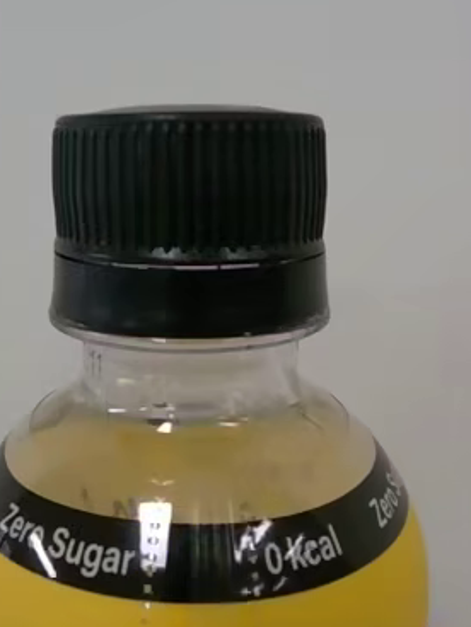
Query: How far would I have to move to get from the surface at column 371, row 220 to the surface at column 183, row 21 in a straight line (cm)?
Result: 8.5cm
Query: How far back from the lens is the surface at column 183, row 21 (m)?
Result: 0.216m
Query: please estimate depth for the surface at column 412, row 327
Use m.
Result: 0.208m
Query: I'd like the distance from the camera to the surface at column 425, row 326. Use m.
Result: 0.208m
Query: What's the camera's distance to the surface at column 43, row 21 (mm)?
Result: 217mm
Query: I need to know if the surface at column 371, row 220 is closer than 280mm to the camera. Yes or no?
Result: yes
